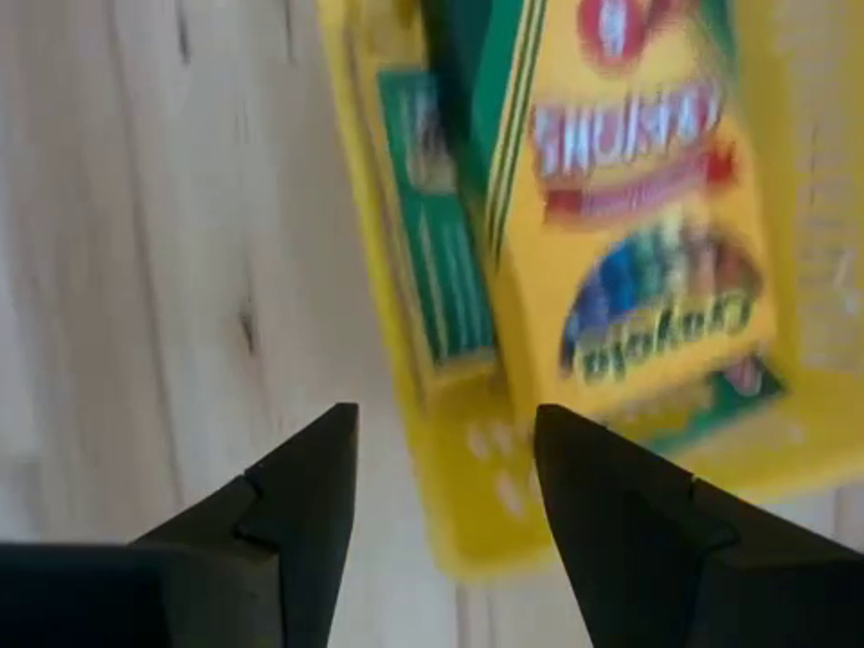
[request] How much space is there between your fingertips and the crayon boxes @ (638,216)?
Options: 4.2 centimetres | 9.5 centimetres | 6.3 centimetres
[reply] 6.3 centimetres
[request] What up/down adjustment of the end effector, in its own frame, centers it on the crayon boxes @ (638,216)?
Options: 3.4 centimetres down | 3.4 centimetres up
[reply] 3.4 centimetres up
